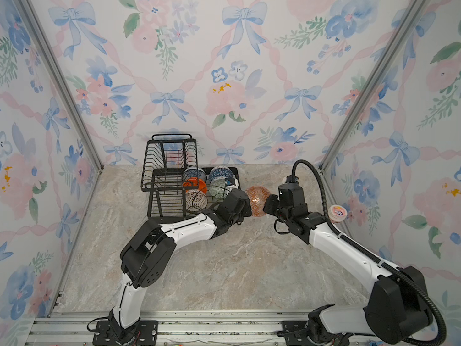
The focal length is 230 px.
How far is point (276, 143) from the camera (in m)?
1.154
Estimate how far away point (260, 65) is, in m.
0.878
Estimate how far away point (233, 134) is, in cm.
111.3
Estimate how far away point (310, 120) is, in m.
1.050
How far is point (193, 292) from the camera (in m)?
0.839
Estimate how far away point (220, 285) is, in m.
0.855
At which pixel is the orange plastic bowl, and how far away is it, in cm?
(192, 184), 80.8 cm
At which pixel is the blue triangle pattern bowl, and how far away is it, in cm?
(220, 171), 112.6 cm
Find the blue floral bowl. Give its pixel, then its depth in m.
(192, 172), 1.120 m
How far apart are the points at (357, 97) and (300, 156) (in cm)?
34.6
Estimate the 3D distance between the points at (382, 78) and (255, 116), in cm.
46.6
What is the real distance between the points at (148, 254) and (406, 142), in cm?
88.6
